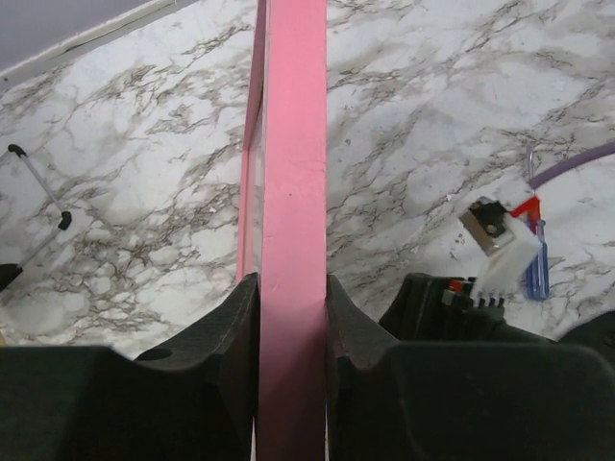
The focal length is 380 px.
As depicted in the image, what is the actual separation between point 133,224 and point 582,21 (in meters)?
0.59

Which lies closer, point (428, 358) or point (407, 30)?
point (428, 358)

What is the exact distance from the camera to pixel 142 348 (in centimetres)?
45.2

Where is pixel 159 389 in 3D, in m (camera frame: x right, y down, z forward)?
(-0.019, 0.020, 0.047)

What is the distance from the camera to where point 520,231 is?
0.24m

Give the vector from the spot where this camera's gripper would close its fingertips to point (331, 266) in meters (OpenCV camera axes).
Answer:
(0.030, 0.017, 0.279)

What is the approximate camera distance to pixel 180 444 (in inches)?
2.34

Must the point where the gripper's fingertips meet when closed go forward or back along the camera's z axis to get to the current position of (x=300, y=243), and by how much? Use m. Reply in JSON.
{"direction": "back", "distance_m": 0.032}

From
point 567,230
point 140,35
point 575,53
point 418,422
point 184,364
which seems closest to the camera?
point 418,422

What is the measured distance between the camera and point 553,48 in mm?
427

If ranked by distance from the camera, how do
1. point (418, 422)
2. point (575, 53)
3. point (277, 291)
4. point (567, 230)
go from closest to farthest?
1. point (418, 422)
2. point (277, 291)
3. point (567, 230)
4. point (575, 53)

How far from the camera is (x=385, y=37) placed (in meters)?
0.47

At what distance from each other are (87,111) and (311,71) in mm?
530

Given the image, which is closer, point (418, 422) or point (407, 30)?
point (418, 422)

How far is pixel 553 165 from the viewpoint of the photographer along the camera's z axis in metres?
0.40

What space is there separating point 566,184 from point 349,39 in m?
0.31

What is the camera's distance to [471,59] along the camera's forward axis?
442mm

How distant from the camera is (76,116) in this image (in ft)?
1.75

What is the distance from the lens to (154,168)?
0.49 metres

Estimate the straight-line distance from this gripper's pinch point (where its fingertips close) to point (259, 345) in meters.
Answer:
0.04

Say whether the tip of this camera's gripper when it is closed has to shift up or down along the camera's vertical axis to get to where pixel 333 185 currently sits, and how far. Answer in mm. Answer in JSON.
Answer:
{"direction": "up", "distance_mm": 77}

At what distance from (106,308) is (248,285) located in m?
0.42

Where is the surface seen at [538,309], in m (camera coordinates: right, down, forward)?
(0.234, 0.077, 0.383)

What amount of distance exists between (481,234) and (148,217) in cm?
39.8

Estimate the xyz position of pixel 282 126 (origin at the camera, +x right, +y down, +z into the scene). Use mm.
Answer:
(-9, -35, 120)

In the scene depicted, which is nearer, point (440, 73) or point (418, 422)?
point (418, 422)

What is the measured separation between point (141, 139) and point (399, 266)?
1.230ft
